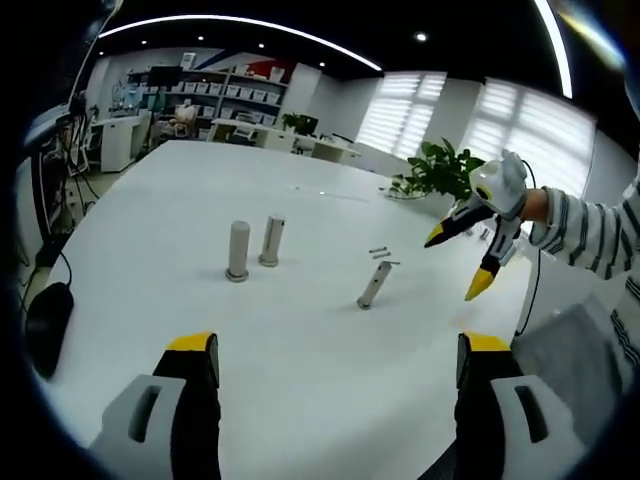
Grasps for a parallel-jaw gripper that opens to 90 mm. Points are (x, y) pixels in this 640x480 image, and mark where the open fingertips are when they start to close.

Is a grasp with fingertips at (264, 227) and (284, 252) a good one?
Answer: Yes

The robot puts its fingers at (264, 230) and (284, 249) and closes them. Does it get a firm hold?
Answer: Yes

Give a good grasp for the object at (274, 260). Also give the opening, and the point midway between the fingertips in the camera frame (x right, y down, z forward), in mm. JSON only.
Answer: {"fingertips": [[255, 236], [289, 243]], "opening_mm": 41, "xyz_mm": [-73, -6, 243]}

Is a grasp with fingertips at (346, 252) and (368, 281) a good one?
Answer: No

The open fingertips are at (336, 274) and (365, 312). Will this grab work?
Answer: No

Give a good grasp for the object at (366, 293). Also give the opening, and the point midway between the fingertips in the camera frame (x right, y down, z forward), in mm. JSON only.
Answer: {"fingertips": [[357, 284], [391, 286]], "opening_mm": 46, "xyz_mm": [47, 47, 234]}

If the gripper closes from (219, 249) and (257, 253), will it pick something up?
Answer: Yes

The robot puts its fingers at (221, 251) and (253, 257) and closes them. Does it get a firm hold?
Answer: Yes

